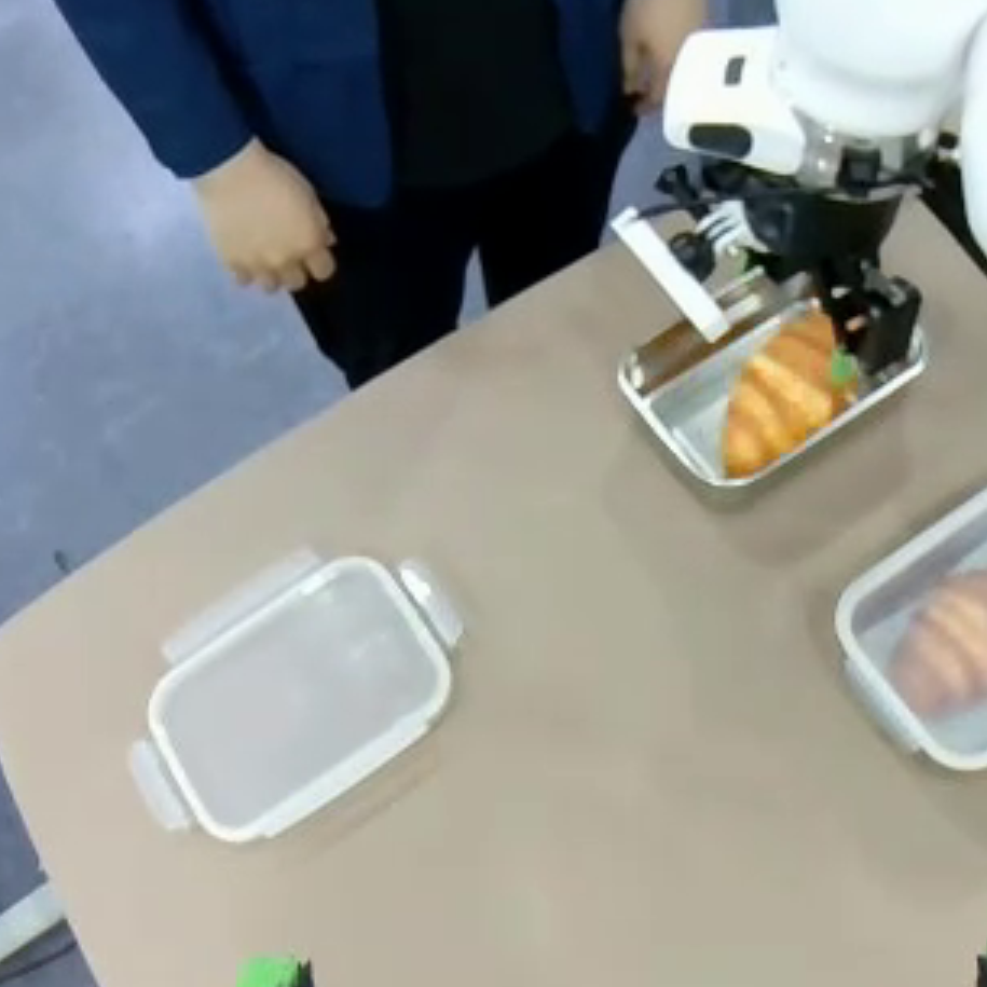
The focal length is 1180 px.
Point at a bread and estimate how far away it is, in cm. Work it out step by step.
Location: (778, 396)
Edges: (744, 362), (817, 435)
Span in the image = sqrt((817 - 744)^2 + (435 - 362)^2) = 103 px
Physical span: about 6.5 cm
Depth = focal length * physical span / span in the image = 1180 * 6.5 / 103 = 74.5 cm
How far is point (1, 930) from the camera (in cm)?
147.9
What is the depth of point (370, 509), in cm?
77.1
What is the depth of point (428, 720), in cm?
70.9
